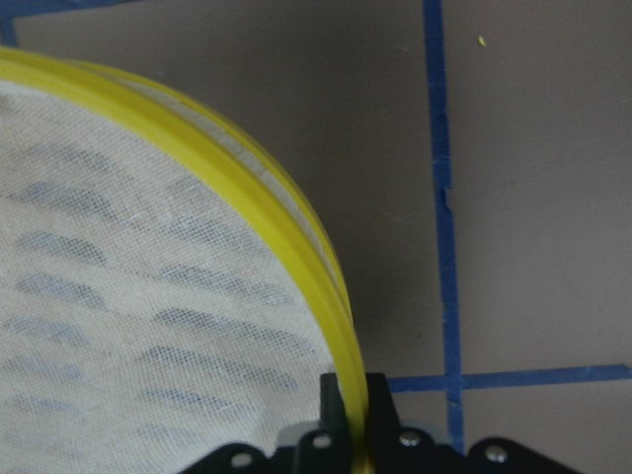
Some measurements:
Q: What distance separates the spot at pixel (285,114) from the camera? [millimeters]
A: Maybe 258 mm.
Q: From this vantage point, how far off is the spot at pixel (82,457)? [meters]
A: Its depth is about 0.174 m.
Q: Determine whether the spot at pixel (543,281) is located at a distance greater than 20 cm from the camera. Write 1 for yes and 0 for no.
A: 1
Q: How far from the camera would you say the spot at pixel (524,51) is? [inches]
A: 9.7 in or so.
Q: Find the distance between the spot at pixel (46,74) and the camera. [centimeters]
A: Approximately 10.5 cm.
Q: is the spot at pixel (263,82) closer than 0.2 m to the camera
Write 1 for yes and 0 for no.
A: 0
